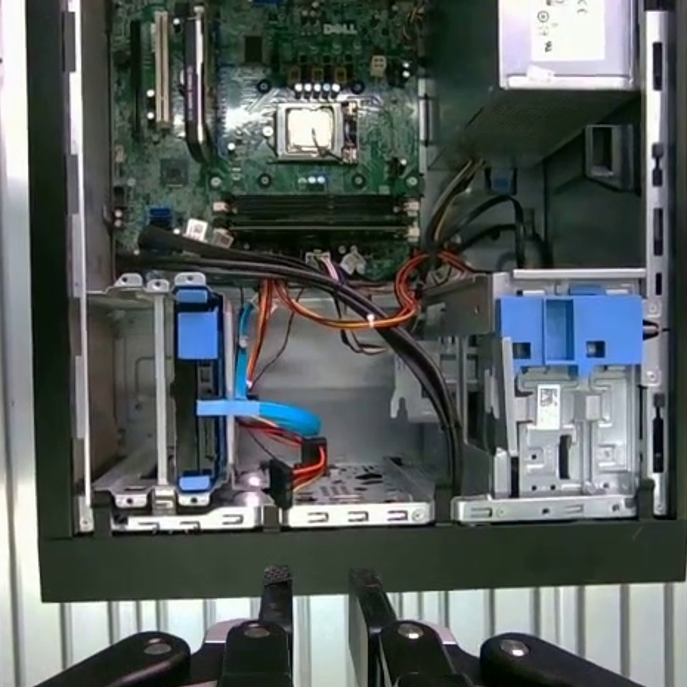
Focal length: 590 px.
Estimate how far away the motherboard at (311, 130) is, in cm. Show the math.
Real size ≈ 24.4 cm
Edges: (113, 130), (420, 130)
Apparent size = 420 - 113 = 307 px
Depth = focal length · real size / apparent size = 590 · 24.4 / 307 = 46.9 cm
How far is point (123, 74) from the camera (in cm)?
45.6
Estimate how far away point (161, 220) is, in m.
0.455
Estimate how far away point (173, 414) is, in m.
0.330
